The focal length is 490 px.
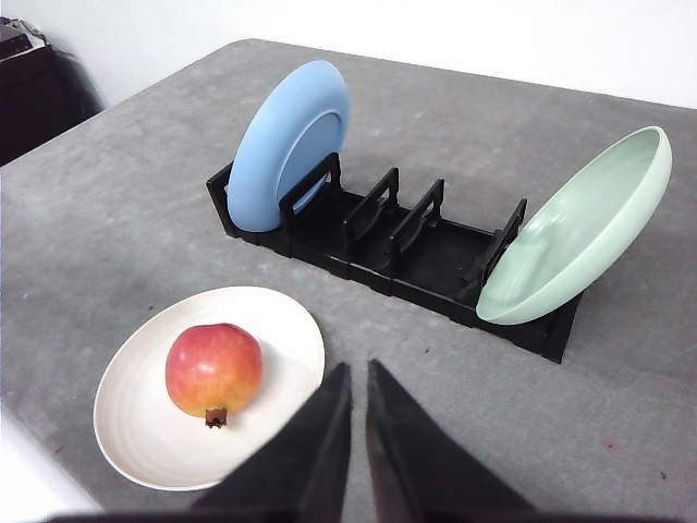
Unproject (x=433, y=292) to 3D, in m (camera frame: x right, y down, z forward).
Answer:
(0.073, 0.031, 0.473)

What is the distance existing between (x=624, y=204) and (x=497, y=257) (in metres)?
0.175

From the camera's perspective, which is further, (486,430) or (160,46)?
(160,46)

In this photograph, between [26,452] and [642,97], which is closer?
[26,452]

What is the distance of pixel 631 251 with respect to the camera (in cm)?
50.7

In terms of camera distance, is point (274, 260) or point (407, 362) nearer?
point (407, 362)

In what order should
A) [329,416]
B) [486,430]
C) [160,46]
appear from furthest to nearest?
1. [160,46]
2. [486,430]
3. [329,416]

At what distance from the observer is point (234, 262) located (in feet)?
1.864

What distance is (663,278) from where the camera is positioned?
18.78 inches

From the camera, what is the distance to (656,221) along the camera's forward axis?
532mm

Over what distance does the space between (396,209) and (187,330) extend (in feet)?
0.898

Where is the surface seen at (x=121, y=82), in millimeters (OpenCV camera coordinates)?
(-719, -541, 1505)

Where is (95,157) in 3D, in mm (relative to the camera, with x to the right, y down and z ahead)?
(-414, -162, 781)

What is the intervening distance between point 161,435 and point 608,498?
34.8 cm

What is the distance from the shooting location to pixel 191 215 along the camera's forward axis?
64.3 cm

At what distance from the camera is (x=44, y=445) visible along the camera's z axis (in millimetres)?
430

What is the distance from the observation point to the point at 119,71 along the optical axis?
1.471 meters

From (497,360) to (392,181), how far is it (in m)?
0.222

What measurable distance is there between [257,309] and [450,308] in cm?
19.0

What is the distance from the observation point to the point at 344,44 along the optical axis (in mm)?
946

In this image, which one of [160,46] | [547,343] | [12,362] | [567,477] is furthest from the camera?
[160,46]

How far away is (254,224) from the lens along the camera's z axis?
1.709ft

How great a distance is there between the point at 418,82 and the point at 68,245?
1.914 feet
